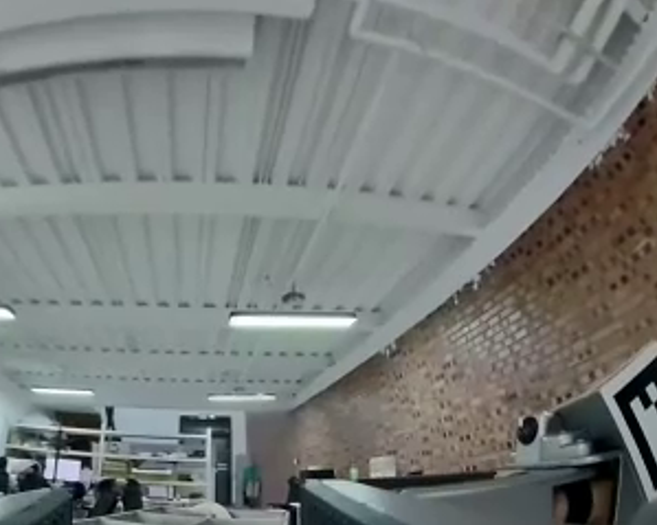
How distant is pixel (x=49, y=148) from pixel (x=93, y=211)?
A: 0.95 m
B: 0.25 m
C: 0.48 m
C
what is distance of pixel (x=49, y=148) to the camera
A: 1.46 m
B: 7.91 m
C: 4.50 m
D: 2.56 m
A
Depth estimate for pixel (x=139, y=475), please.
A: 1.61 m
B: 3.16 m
B
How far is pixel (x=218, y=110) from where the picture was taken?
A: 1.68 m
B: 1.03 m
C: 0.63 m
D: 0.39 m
A
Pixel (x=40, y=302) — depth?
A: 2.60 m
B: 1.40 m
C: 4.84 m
A
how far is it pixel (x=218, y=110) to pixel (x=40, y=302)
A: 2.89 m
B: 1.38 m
A
